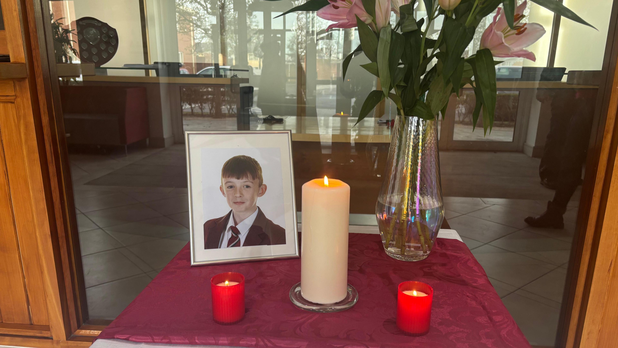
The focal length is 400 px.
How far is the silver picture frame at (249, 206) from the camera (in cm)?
72.2
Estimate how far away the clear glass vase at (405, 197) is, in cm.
68.2
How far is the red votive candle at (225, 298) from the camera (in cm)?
53.4
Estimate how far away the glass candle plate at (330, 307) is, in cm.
58.0
